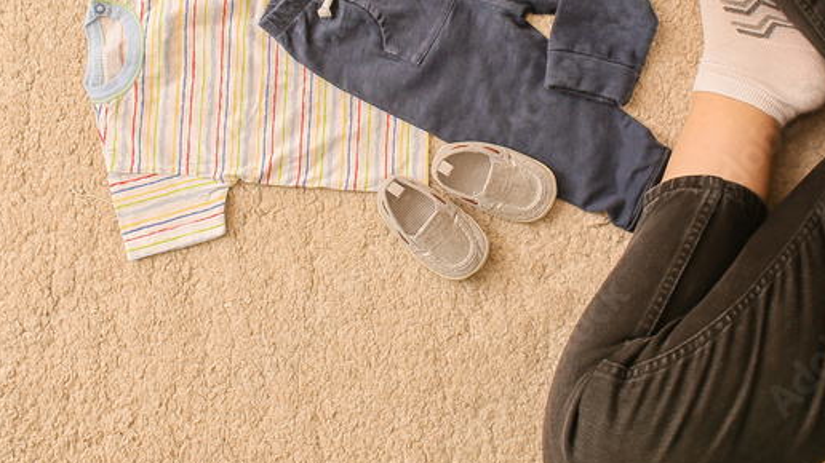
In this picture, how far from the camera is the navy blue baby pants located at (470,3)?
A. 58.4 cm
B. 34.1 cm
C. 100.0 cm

C

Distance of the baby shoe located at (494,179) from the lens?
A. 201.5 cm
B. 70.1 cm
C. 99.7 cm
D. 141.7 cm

C

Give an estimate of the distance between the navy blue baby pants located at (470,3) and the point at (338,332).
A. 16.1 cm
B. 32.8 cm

B

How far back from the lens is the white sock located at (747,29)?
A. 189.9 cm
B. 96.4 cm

B

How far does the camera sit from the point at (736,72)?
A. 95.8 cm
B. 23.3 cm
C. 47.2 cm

A

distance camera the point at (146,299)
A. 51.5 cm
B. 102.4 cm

B

